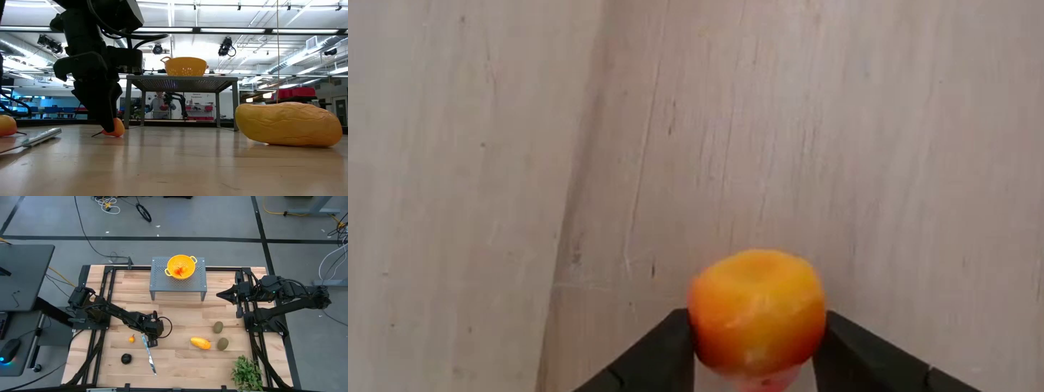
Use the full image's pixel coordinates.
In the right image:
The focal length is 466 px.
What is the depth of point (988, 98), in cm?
12.0
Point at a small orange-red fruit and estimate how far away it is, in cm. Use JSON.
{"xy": [756, 313], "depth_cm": 8.8}
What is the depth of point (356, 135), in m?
0.11
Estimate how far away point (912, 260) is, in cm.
11.8
